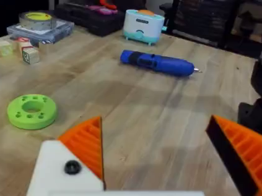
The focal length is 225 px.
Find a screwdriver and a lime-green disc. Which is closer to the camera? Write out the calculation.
Screwdriver: at (158, 62), depth ≈ 61.3 cm
Lime-green disc: at (32, 111), depth ≈ 43.3 cm
Depths: 43.3 < 61.3
Closer to the camera: lime-green disc
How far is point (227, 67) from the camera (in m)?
0.730
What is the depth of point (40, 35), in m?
0.660
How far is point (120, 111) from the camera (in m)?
0.469
